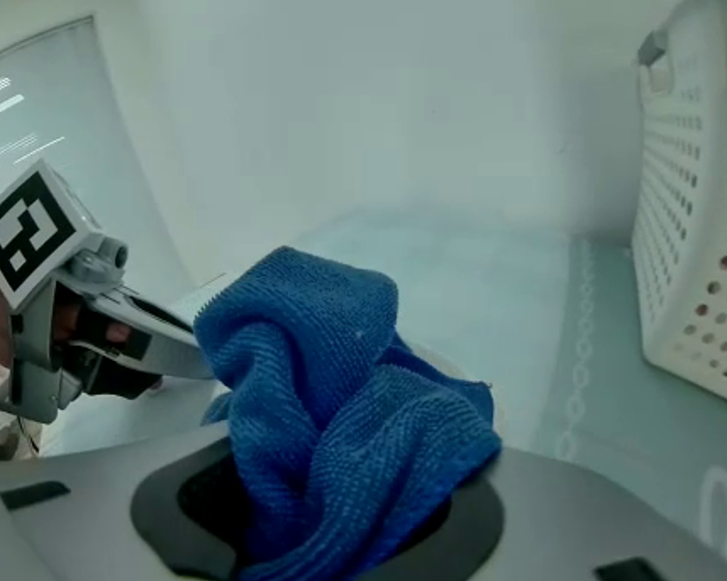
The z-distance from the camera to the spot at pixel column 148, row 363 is 133 mm.
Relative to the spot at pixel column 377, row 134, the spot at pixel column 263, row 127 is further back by 184 mm.
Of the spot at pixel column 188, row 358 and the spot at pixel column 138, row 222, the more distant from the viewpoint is the spot at pixel column 138, row 222.
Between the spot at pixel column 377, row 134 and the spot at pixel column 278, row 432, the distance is 504 mm.
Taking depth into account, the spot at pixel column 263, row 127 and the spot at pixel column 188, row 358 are 721 mm apart.
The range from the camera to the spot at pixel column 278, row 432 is 64 mm.
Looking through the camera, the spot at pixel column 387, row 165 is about 464 mm away.
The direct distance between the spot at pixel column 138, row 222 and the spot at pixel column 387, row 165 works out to 1870 mm.
